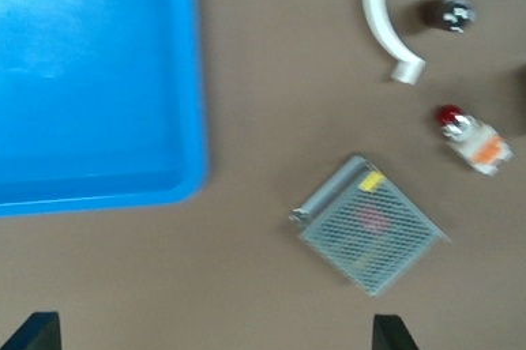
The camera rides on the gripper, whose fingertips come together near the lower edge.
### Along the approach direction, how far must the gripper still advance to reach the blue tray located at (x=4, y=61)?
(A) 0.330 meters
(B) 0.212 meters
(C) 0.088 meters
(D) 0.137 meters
A

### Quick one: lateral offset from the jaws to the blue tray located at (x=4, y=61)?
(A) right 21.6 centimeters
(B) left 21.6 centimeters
B

